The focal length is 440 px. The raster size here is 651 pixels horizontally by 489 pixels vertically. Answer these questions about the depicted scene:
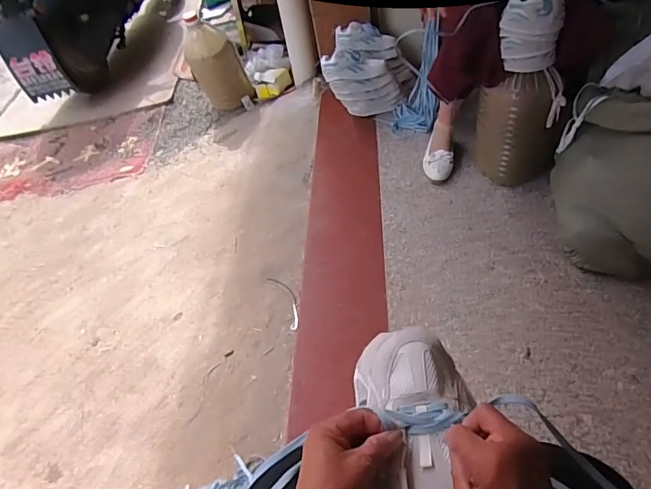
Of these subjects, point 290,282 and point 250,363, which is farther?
point 290,282

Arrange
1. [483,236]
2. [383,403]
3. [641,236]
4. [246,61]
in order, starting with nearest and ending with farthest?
1. [383,403]
2. [641,236]
3. [483,236]
4. [246,61]

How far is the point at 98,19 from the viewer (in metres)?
2.021

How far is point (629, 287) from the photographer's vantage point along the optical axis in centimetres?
94.6

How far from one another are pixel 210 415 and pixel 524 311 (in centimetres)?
73.4

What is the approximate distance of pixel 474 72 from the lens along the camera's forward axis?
1.051 m

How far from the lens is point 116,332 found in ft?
4.024

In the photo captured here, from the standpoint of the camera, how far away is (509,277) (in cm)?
102.4

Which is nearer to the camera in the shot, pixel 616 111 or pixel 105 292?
pixel 616 111

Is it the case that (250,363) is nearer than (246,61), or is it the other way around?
(250,363)

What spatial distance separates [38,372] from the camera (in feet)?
3.977

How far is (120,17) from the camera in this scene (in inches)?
83.39

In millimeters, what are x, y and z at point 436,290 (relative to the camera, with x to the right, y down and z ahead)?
(270, 110, 1036)

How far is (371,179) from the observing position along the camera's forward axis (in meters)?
1.329

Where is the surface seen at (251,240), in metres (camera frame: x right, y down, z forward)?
(-0.206, -0.010, 1.298)

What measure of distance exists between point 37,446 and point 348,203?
93.8 centimetres

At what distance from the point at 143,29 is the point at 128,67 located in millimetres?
210

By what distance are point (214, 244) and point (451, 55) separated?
83.4cm

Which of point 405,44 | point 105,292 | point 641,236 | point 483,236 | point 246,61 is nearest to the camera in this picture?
point 641,236

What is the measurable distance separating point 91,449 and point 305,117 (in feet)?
3.834

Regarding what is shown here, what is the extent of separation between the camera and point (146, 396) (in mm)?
1066

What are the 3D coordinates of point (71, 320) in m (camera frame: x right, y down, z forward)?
(-0.696, 0.210, 1.309)

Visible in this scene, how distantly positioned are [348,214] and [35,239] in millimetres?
1073
